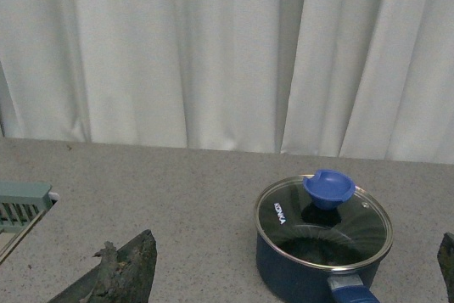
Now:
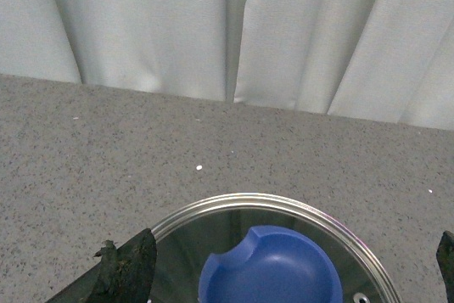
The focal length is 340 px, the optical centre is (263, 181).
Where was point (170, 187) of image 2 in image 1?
[254, 194]
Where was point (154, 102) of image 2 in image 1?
[233, 155]
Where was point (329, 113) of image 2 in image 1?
[340, 156]
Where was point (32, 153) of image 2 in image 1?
[174, 181]
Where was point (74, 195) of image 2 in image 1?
[203, 199]
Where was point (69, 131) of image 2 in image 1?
[190, 171]
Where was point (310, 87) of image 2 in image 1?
[326, 141]
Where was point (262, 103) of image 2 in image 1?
[298, 152]
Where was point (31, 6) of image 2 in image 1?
[172, 106]
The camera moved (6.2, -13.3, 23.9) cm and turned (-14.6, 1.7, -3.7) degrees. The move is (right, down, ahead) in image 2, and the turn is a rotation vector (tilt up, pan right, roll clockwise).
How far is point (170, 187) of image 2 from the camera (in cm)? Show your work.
Same point in image 1: (254, 194)
Lens distortion: small
Without the rotation = (254, 194) rotated by (14.6, -1.7, 3.7) degrees = (246, 105)
Disparity in y = 105 - 187 = -82 px
Pixels from centre = 105 - 181 = -76 px
Depth = (focal length · move down - pixels from centre · move ahead) / disparity = (340 · (-13.3) - (-76) · 23.9) / (-82) = (-4522 - (-1816.4)) / (-82) = -2705.6 / (-82) = 33.0 cm
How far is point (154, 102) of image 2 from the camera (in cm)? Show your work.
Same point in image 1: (233, 155)
Lens distortion: small
Without the rotation = (233, 155) rotated by (14.6, -1.7, 3.7) degrees = (226, 62)
Disparity in x = 226 - 154 = 72 px
Pixels from centre = 226 - 263 = -37 px
Depth = (focal length · move right - pixels from centre · move ahead) / disparity = (340 · 6.2 - (-37) · 23.9) / 72 = (2108 - (-884.3)) / 72 = 2992.3 / 72 = 41.6 cm
